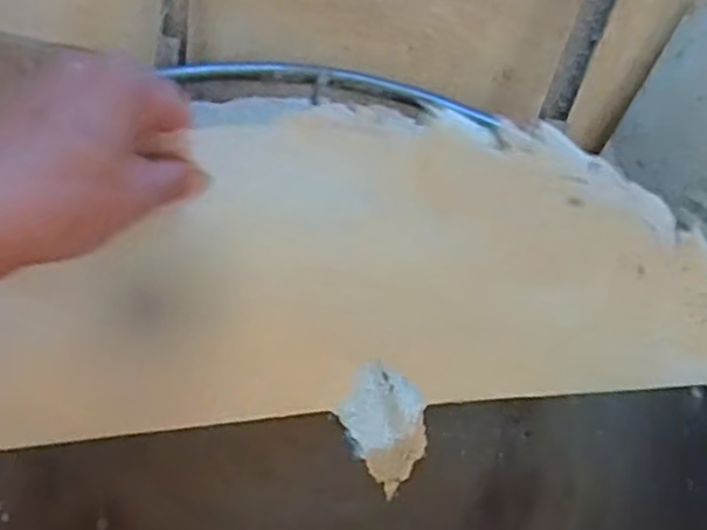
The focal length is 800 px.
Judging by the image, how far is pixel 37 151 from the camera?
262 millimetres

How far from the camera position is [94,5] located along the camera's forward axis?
974mm

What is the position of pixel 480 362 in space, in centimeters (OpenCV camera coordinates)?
(8.5, 6.6, 55.2)

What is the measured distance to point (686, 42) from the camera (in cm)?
86.7

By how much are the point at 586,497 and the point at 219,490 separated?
25.5 centimetres

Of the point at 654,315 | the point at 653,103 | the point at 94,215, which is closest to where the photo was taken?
the point at 94,215

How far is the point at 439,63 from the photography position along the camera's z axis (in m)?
0.958

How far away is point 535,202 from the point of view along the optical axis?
39.9 cm

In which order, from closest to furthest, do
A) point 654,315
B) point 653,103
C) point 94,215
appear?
point 94,215
point 654,315
point 653,103

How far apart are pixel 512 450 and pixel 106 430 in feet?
0.932

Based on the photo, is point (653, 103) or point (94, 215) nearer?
point (94, 215)

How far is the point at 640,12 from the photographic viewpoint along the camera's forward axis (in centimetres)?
90.0

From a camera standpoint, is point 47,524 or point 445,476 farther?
point 445,476

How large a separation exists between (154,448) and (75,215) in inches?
11.87

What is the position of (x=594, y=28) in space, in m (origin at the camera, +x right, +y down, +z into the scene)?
(0.241, -0.239, 0.824)

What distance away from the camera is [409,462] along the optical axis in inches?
21.90

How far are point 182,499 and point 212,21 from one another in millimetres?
618

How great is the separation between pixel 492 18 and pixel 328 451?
0.571 m

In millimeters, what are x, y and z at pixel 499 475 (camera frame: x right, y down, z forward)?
(101, 147, 570)

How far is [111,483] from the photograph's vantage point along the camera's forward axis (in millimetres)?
518

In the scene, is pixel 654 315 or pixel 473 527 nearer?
pixel 654 315

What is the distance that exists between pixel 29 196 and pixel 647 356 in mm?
371

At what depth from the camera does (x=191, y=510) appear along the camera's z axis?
20.15 inches
